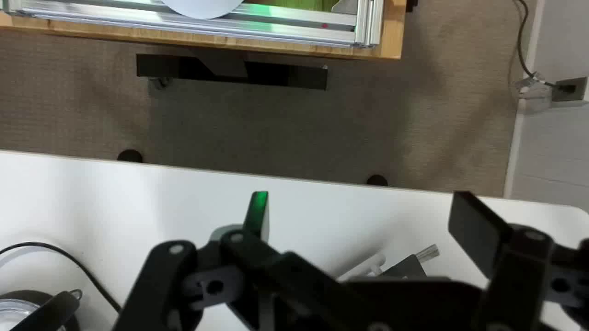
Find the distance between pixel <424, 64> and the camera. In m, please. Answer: 1.350
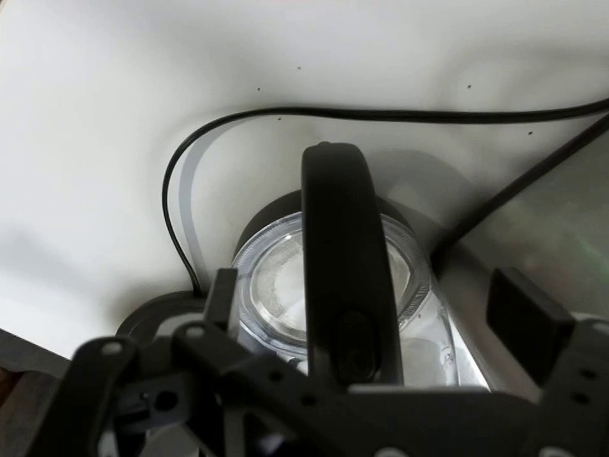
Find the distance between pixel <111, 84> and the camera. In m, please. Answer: 0.289
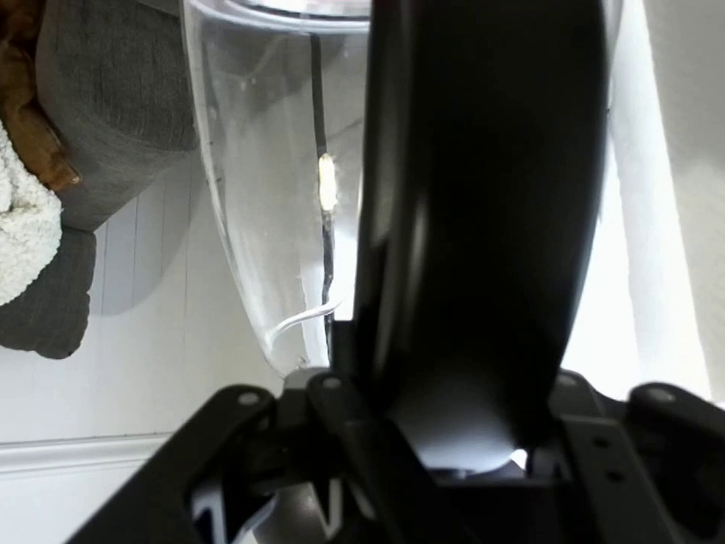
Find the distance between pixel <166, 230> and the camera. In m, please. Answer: 1.613
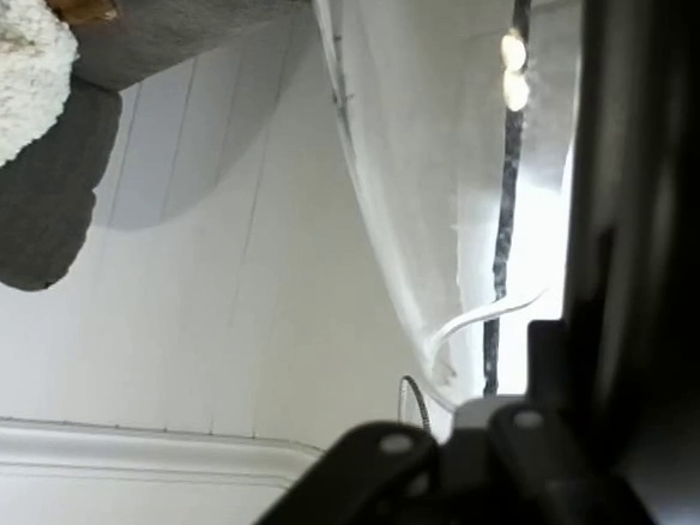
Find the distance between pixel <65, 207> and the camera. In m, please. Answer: 1.081
